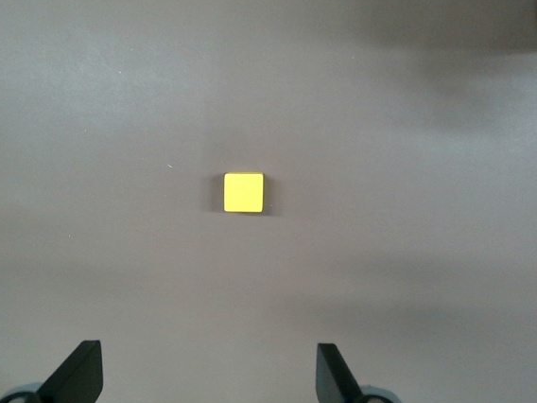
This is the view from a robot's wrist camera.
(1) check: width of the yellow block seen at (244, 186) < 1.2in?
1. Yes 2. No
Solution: 2.
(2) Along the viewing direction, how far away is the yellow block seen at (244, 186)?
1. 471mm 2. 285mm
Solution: 1.
